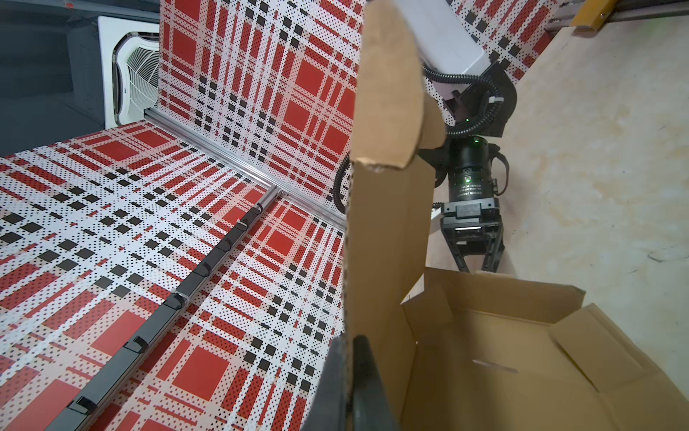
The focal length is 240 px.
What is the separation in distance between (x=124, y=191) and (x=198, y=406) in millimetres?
509

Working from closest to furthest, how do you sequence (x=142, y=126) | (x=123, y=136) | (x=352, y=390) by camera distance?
(x=352, y=390)
(x=123, y=136)
(x=142, y=126)

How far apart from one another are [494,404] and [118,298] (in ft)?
2.027

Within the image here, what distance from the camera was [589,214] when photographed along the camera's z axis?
28.7 cm

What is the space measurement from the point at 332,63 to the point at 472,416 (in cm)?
74.9

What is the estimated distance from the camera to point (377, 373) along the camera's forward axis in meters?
0.075

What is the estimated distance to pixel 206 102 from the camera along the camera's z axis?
0.802 meters

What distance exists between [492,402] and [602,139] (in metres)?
0.335

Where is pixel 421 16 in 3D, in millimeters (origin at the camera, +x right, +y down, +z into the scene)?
(91, -233, 308)

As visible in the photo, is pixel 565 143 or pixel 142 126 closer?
pixel 565 143

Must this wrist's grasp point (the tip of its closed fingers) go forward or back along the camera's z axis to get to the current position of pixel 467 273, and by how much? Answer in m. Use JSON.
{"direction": "forward", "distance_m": 0.183}

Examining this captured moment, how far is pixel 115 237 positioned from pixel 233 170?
402 mm

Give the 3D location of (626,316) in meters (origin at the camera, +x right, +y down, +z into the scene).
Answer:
(0.248, 0.087, 0.216)

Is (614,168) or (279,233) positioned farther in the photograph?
(279,233)

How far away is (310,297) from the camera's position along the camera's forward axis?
2.261 feet

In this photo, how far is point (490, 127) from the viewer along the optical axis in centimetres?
31.3

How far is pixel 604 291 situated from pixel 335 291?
607mm

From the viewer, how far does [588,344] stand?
0.202m

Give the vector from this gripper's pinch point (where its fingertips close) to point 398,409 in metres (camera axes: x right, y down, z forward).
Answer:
(0.040, 0.099, 0.103)

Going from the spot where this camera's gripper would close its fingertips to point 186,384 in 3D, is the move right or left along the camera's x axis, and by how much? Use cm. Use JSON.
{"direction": "left", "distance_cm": 29.1}

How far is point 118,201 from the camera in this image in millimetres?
584

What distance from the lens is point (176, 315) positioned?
0.469 metres

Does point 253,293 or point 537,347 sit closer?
point 537,347

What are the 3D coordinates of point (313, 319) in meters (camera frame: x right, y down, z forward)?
(-0.096, 0.266, 0.651)

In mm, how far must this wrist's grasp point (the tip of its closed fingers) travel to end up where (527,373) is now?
226

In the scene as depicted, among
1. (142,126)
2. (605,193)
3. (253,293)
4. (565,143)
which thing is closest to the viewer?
(605,193)

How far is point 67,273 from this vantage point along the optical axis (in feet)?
1.469
